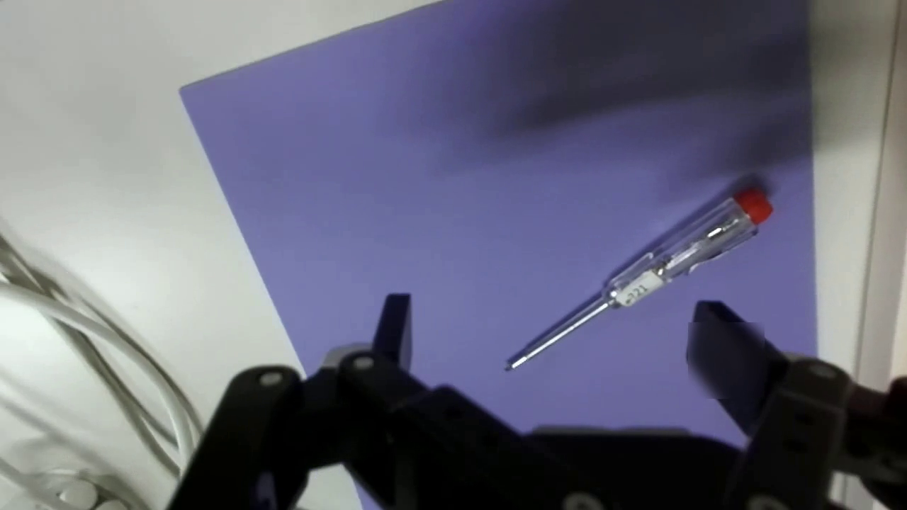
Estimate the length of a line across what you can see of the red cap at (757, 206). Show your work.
True span ~ 1.4 cm
Edge pixels: (744, 190), (767, 219)
Apparent span = sqrt((767 - 744)**2 + (219 - 190)**2) = 37 px
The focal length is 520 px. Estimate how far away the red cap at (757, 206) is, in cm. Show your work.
Distance from the camera = focal length * true span / apparent span = 520 * 1.4 / 37 = 19.7 cm
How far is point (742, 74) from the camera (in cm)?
19.9
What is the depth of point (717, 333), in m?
0.144
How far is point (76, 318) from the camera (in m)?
0.299
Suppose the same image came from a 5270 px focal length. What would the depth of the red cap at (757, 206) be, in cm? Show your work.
Distance from the camera = focal length * true span / apparent span = 5270 * 1.4 / 37 = 199.4 cm
